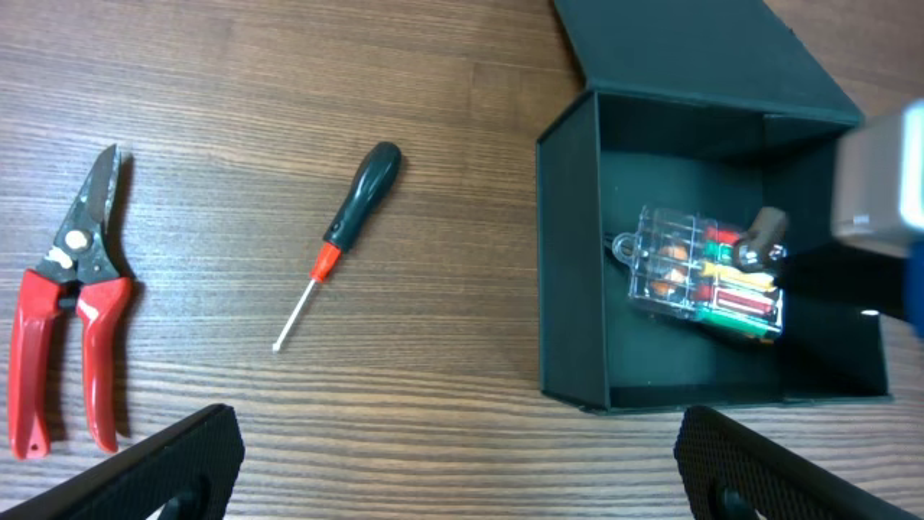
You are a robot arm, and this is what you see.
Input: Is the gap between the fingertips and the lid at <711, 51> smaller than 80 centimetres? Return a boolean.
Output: true
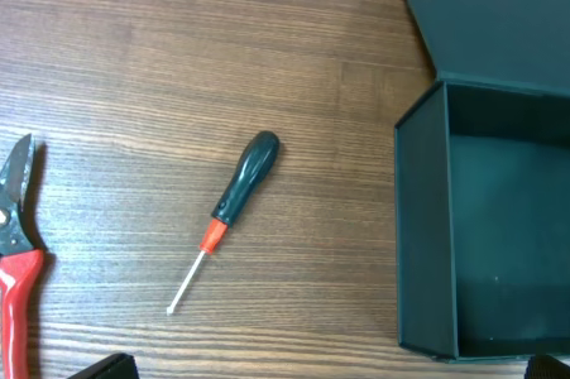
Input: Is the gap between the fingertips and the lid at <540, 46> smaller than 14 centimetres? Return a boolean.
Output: false
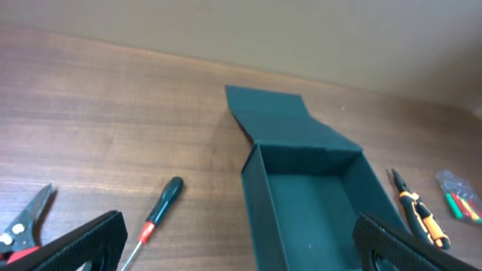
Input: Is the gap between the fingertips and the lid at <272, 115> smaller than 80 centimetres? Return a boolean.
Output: true
